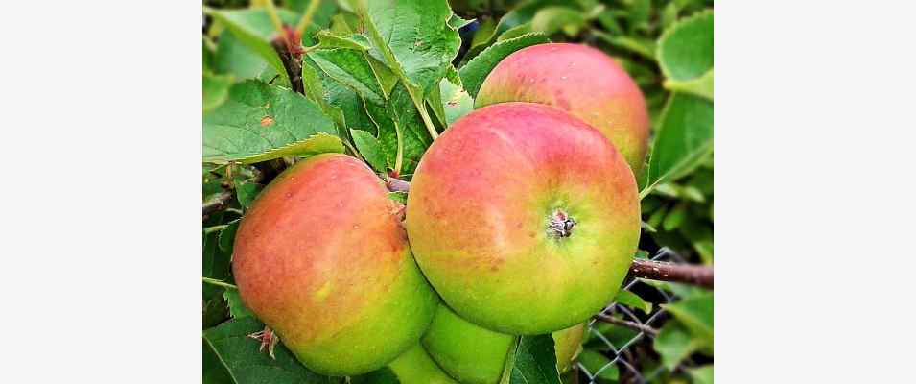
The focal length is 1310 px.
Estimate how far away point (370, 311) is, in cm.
45.6
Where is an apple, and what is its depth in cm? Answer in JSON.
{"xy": [523, 218], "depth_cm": 42.4}
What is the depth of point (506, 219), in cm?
42.2
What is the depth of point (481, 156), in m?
0.429
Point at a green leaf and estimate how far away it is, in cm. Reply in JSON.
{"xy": [266, 126], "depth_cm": 48.0}
